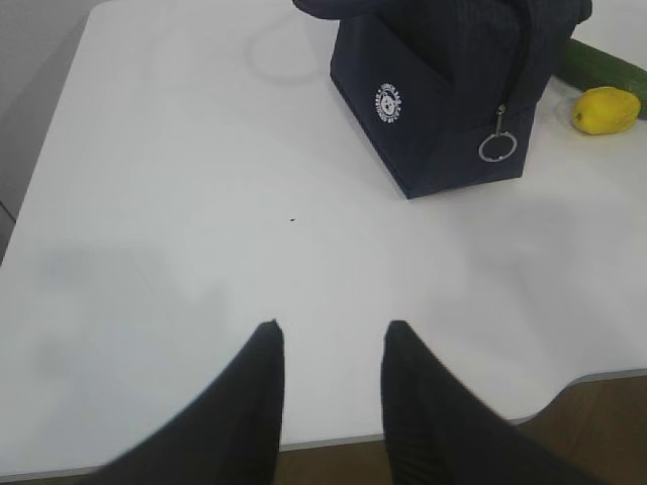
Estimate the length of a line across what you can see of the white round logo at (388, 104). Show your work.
Physical size ≈ 3.4 cm
Opposite edges: (388, 84), (388, 122)
Size in pixels = 122 - 84 = 38 px
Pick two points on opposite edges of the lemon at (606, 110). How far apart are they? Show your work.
Physical size ≈ 4.6 cm
Opposite edges: (606, 87), (606, 133)
Size in pixels = 133 - 87 = 46 px
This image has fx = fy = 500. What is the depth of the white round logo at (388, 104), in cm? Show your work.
Depth = focal length · physical size / size in pixels = 500 · 3.4 / 38 = 44.7 cm
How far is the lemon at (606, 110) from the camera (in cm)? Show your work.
Depth = focal length · physical size / size in pixels = 500 · 4.6 / 46 = 50.0 cm
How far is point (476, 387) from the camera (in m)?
0.355
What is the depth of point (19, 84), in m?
0.689
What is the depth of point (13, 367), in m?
0.375
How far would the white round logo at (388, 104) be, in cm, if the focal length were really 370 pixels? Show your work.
Depth = focal length · physical size / size in pixels = 370 · 3.4 / 38 = 33.1 cm
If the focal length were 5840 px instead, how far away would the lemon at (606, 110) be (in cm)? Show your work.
Depth = focal length · physical size / size in pixels = 5840 · 4.6 / 46 = 584.0 cm
